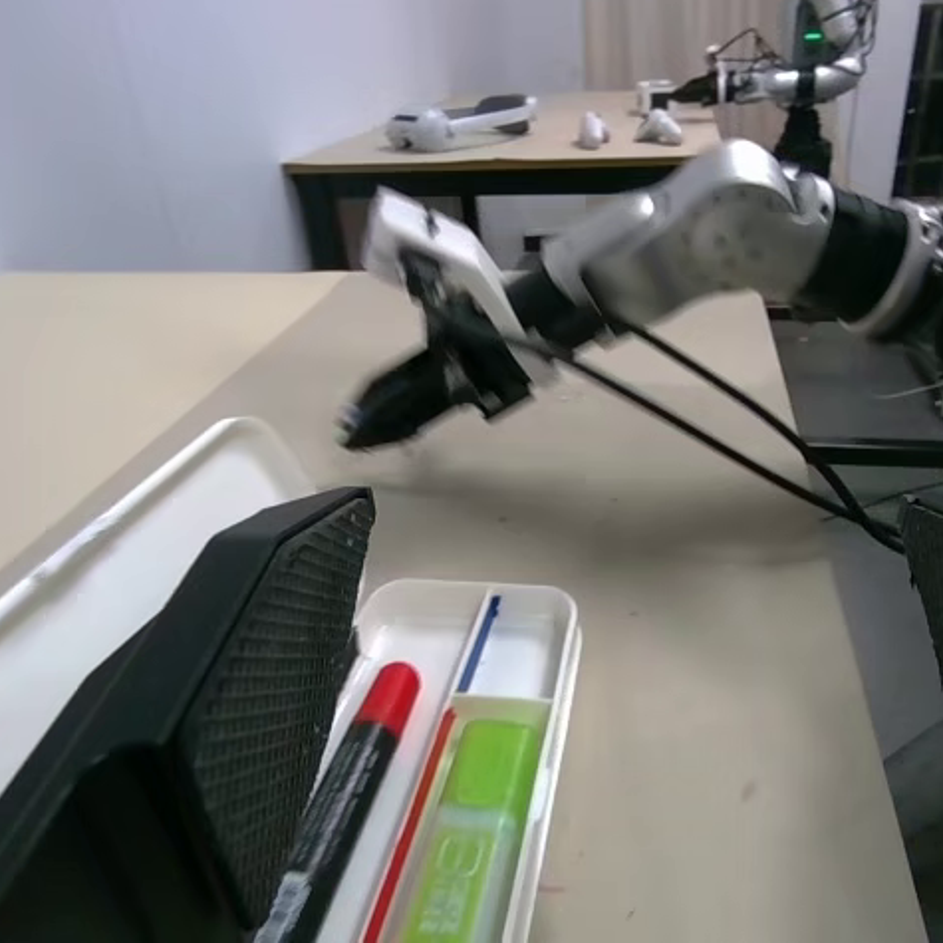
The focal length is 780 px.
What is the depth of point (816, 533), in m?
0.371
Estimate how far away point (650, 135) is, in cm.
130.0
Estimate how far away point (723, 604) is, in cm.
33.3
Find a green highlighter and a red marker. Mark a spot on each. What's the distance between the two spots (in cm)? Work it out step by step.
Green highlighter: pixel (473, 844), depth ≈ 22.6 cm
Red marker: pixel (336, 812), depth ≈ 23.3 cm
Gap across the image ≈ 4.3 cm
Depth gap = 23.3 − 22.6 = 0.7 cm
Straight-line distance = √(gap across the image² + depth gap²) = √(4.3² + 0.7²) = 4.4 cm
